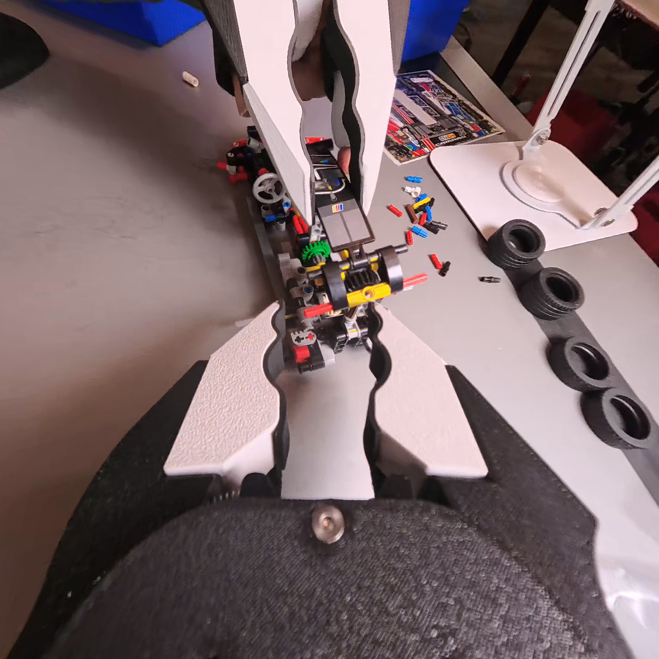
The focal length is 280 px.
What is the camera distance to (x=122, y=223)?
0.721 ft

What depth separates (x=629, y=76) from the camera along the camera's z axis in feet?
7.59

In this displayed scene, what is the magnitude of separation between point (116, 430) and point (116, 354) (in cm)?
4.8

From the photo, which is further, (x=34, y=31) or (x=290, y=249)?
(x=34, y=31)

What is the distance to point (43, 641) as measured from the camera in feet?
0.13

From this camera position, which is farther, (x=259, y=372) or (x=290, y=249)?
(x=290, y=249)

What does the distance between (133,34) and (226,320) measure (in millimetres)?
408

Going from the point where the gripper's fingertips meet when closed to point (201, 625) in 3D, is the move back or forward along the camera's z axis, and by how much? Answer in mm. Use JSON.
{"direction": "back", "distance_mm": 114}

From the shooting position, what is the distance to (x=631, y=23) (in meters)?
1.06

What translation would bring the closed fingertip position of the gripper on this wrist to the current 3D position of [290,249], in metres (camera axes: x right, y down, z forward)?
(-0.031, -0.049, 0.067)

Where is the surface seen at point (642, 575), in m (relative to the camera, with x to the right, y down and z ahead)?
(0.190, 0.149, 0.168)

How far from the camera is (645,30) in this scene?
102.1 cm

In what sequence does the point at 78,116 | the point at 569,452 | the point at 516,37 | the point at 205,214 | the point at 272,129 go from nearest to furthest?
the point at 272,129
the point at 569,452
the point at 205,214
the point at 78,116
the point at 516,37

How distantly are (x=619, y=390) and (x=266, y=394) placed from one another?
269mm

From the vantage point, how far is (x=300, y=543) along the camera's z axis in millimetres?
47

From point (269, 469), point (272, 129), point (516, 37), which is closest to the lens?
point (269, 469)

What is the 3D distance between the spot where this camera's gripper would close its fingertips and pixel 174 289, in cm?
12.5

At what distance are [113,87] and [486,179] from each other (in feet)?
1.37

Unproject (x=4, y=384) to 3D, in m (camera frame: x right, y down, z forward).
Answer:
(-0.187, 0.032, 0.160)

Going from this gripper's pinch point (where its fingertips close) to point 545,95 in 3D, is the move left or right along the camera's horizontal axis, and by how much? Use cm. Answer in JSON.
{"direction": "right", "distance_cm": 123.0}

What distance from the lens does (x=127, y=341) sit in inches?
7.13

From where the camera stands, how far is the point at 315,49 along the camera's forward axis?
159 mm

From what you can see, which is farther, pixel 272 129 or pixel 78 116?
pixel 78 116

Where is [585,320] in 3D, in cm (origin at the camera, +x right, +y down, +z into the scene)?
(23.3, -0.8, 25.1)

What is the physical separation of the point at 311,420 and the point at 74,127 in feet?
1.12

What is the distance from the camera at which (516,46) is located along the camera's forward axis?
170.0 centimetres
